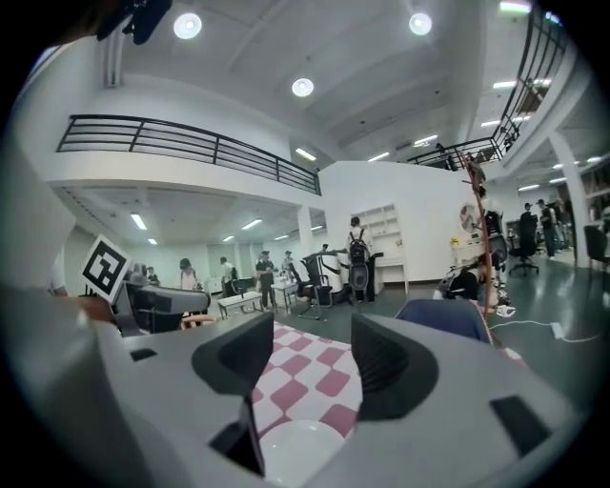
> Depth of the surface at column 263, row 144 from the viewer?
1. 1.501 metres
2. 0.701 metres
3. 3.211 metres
3. 3.211 metres
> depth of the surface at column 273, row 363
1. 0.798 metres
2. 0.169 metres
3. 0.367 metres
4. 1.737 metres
3. 0.367 metres
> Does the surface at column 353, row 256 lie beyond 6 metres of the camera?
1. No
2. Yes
1. No
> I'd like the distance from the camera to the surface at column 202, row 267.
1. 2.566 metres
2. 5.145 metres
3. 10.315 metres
2. 5.145 metres
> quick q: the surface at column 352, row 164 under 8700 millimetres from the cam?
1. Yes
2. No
1. Yes
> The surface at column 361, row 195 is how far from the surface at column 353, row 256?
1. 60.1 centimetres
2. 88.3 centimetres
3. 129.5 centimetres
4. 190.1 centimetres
4. 190.1 centimetres
